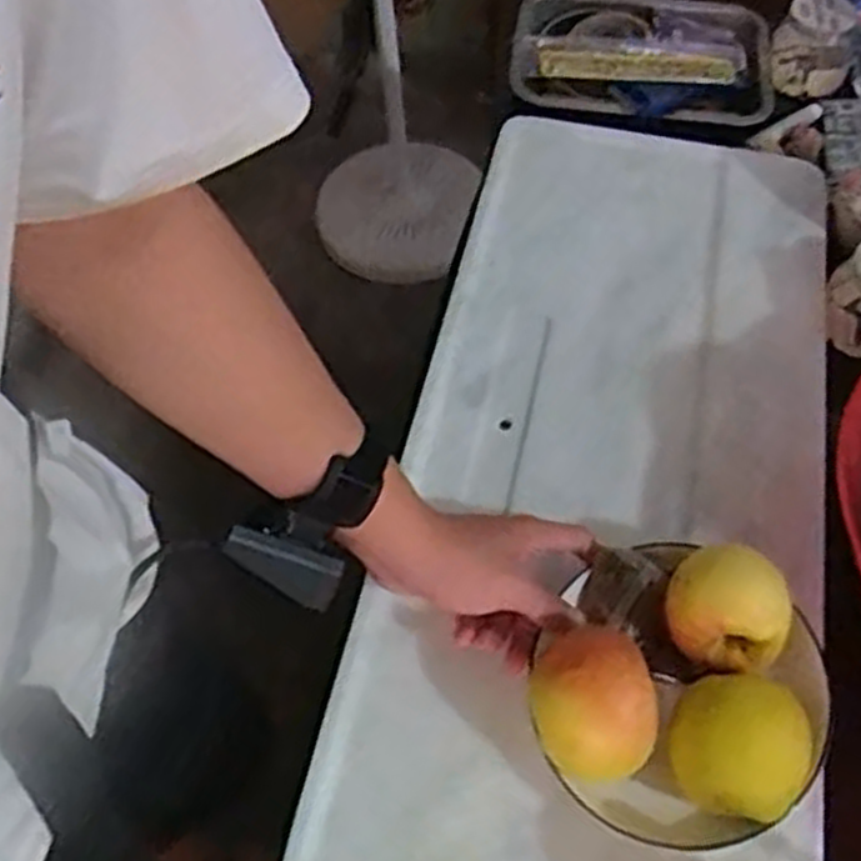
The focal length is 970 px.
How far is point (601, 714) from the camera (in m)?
0.509
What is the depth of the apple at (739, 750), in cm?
53.1
